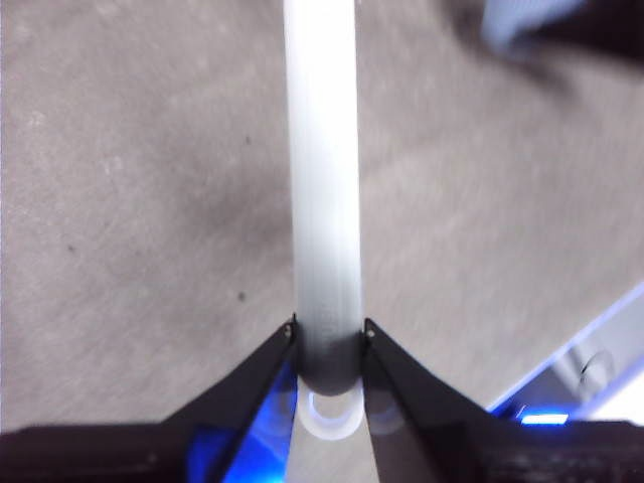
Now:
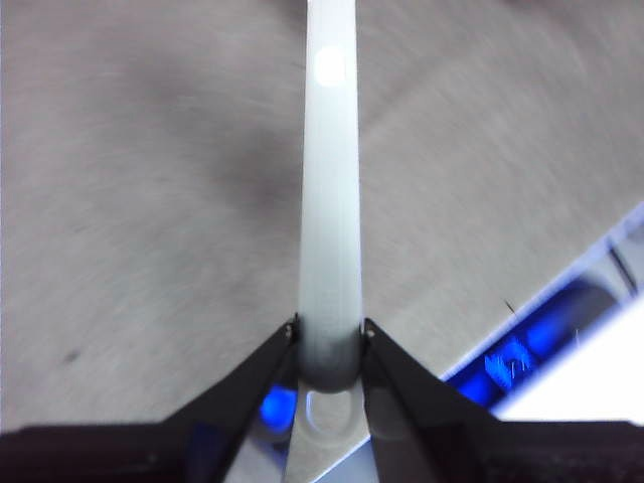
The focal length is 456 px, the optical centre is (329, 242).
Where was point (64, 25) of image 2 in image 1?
out of view
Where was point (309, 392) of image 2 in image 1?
moved
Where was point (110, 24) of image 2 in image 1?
[42, 75]
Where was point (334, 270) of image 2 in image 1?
moved
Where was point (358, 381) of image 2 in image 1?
moved
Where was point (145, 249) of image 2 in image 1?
[41, 329]
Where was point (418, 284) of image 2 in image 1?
hidden
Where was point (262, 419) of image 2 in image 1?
on the gripper
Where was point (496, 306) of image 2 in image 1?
hidden
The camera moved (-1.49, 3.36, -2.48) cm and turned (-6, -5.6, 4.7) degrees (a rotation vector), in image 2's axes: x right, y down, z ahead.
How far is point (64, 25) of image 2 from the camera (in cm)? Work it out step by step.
In image 1: out of view, so can't triangulate
Depth by eye ≈ 39.2 cm
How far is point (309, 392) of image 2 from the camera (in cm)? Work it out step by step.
In image 1: it moved, so can't triangulate
Depth by eye ≈ 11.9 cm
